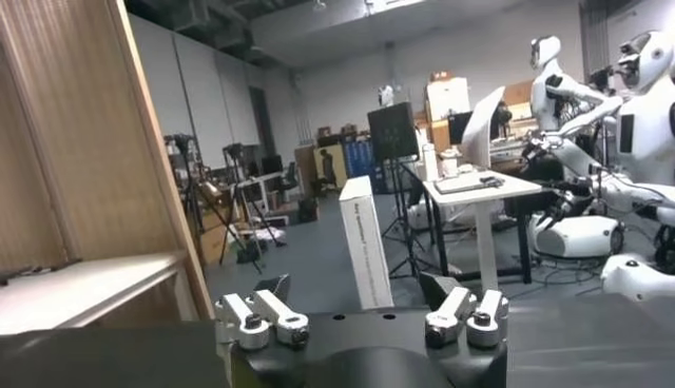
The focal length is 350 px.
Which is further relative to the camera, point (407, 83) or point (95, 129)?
point (407, 83)

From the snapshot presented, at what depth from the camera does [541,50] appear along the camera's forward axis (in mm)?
2507

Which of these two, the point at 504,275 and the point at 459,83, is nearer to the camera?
the point at 504,275

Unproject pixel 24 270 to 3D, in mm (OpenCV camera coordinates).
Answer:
(-1367, 306, 1495)

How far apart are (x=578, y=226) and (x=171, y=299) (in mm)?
2540

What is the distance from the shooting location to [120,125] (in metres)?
1.552

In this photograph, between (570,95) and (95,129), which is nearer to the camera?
(95,129)

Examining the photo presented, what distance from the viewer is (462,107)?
711.7cm

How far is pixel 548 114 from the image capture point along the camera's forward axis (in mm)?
2493

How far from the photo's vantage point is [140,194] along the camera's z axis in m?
1.595

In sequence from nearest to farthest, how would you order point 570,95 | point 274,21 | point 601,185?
point 601,185
point 570,95
point 274,21

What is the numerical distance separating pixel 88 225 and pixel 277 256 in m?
2.374

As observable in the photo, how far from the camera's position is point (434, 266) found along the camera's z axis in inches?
100.96

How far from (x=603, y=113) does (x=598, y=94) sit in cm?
19.2

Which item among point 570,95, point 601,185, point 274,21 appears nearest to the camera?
point 601,185

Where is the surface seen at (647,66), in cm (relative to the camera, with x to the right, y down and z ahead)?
(128.9, -55.7, 144.1)

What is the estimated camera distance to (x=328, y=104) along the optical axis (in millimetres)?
7281

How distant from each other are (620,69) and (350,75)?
6078 mm

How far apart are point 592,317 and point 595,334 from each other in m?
0.039

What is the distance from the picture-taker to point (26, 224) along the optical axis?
1649mm

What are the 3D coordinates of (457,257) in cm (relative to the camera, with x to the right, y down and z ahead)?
(96.4, 47.2, 283.3)

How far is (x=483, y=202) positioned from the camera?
1.358m

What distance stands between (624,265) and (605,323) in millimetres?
1556
